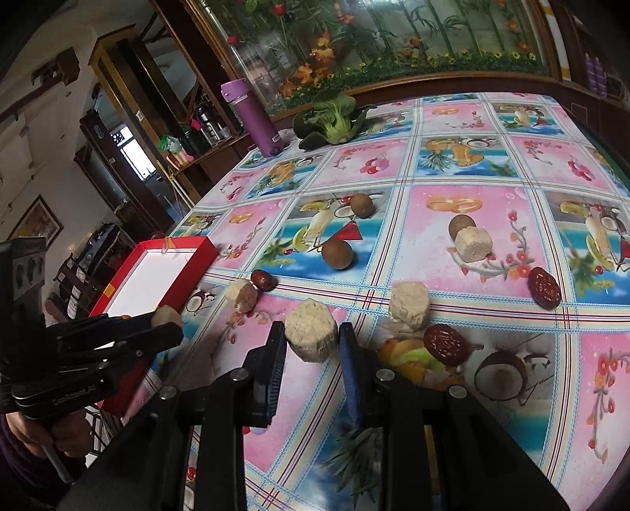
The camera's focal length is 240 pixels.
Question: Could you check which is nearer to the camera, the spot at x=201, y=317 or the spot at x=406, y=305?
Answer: The spot at x=406, y=305, I think.

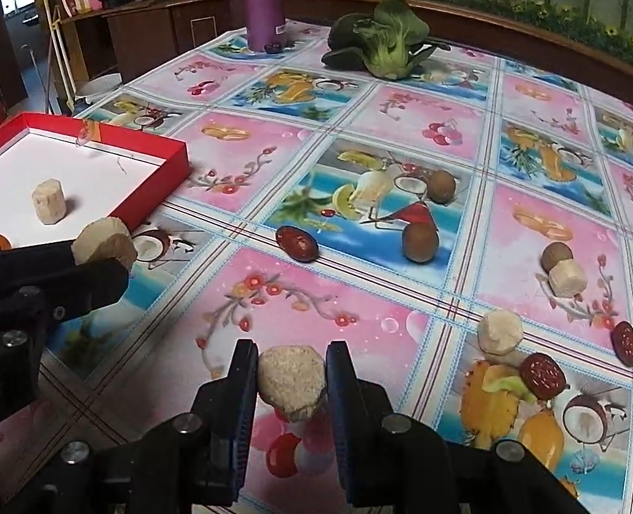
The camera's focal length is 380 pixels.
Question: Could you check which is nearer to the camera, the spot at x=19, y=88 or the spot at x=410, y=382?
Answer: The spot at x=410, y=382, I think.

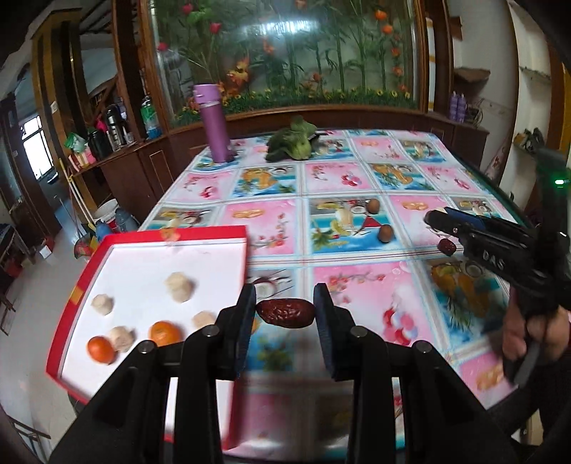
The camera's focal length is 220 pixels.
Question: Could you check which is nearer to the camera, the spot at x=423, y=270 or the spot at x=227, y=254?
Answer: The spot at x=423, y=270, I think.

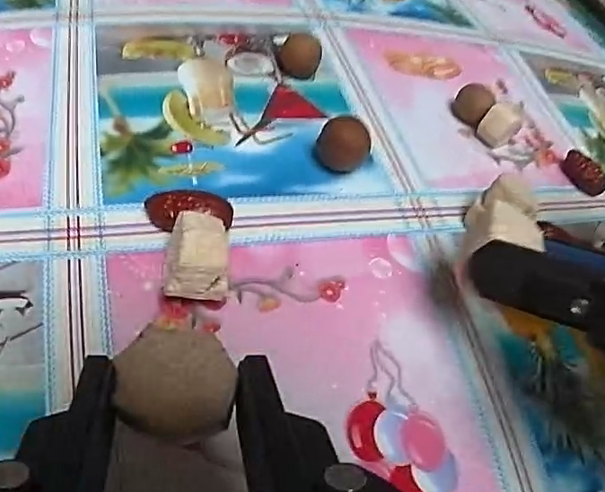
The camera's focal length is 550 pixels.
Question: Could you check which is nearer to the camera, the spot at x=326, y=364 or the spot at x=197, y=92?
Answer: The spot at x=326, y=364, I think.

